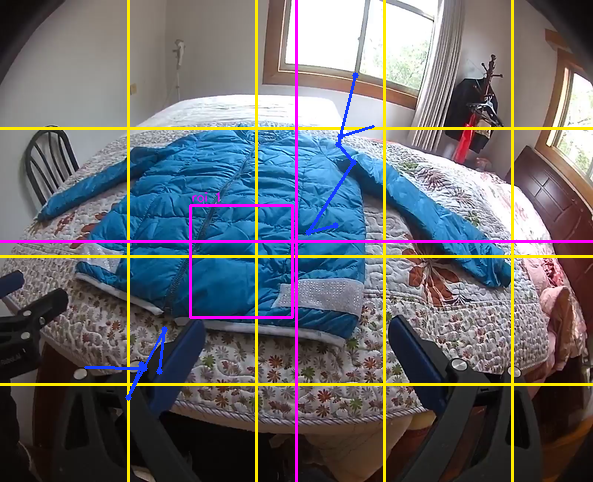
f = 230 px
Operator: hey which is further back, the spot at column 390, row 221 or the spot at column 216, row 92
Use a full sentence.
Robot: Between the spot at column 216, row 92 and the spot at column 390, row 221, the one that lies farther from the camera is the spot at column 216, row 92.
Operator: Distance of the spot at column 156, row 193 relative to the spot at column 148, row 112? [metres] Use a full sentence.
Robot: The straight-line distance between the spot at column 148, row 112 and the spot at column 156, row 193 is 1.847m.
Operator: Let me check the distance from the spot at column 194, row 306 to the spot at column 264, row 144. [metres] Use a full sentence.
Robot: As the crow flies, the spot at column 194, row 306 to the spot at column 264, row 144 is 0.456m.
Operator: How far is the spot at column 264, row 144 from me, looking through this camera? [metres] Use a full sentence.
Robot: The range from the camera to the spot at column 264, row 144 is 0.529m.
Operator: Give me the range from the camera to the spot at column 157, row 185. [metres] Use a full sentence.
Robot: Relative to the camera, the spot at column 157, row 185 sits at a depth of 0.367m.
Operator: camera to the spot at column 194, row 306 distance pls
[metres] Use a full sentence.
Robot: The camera is separated from the spot at column 194, row 306 by 0.217m.
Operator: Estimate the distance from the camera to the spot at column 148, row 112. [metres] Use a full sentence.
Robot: The image puts the spot at column 148, row 112 at a depth of 1.390m.
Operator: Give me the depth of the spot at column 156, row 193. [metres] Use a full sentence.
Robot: From the look of it, the spot at column 156, row 193 is 0.355m from the camera.
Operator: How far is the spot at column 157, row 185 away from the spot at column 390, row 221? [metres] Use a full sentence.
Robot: The direct distance between the spot at column 157, row 185 and the spot at column 390, row 221 works out to 0.439m.
